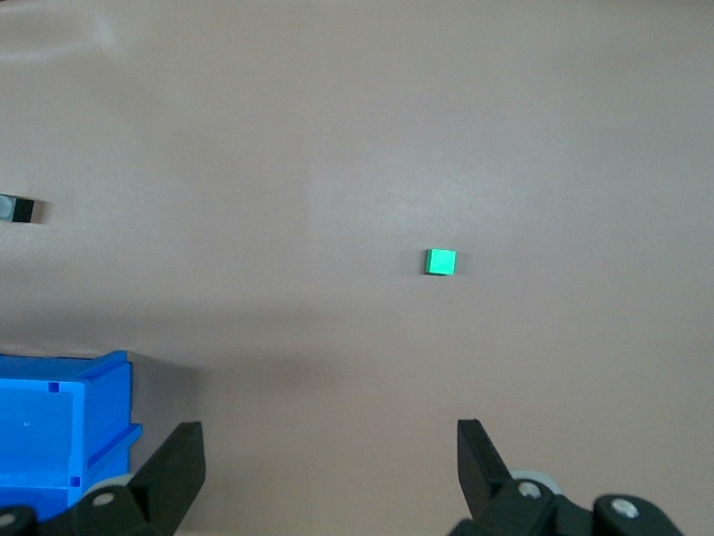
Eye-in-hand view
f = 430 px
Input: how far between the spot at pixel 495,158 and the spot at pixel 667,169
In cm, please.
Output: ~26.4 centimetres
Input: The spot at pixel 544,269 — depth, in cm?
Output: ~66.0 centimetres
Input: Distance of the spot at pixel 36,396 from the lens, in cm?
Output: ~65.3 centimetres
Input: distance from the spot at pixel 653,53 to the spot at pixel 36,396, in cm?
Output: ~107.0 centimetres
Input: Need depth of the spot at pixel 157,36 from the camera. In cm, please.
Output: ~64.4 centimetres
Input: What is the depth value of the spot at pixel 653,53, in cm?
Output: ~64.4 centimetres
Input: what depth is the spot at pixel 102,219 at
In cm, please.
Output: ~65.7 centimetres
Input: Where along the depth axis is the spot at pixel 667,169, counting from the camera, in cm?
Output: ~65.2 centimetres
